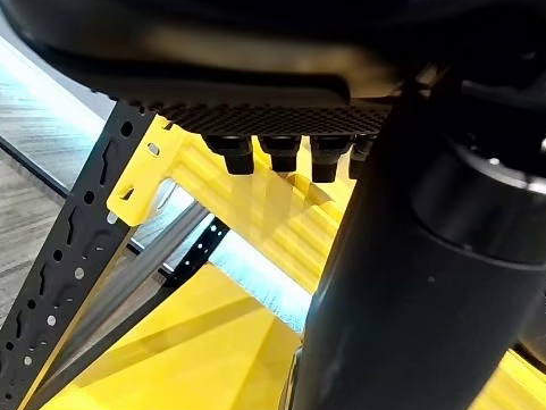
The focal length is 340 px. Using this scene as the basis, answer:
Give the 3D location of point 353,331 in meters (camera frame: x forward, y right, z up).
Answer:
(0.067, 0.016, -0.025)

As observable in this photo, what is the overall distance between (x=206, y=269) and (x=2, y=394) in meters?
0.374

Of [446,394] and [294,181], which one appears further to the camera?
[294,181]

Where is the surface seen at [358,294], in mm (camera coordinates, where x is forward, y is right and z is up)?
(66, 17, -18)

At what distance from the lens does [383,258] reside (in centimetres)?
6.1

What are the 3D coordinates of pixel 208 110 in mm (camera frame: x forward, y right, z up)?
(74, -13, 20)

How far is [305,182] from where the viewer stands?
215mm

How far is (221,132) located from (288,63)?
0.138ft

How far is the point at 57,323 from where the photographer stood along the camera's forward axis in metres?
0.313

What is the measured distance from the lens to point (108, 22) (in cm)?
4.9

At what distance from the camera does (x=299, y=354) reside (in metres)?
0.095

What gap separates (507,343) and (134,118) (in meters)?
0.241

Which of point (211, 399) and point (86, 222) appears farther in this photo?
point (211, 399)

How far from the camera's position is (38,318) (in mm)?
315

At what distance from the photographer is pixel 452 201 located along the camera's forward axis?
50mm

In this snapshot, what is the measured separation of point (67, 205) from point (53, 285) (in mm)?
73

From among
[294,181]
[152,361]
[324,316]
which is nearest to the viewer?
[324,316]

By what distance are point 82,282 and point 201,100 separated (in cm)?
28.0

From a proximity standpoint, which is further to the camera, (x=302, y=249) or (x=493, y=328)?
(x=302, y=249)

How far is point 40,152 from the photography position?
3.268ft

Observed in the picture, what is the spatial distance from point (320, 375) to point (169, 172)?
193 millimetres

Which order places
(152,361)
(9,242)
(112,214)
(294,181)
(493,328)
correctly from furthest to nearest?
(9,242), (152,361), (112,214), (294,181), (493,328)

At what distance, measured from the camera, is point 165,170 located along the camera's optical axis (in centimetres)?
24.2
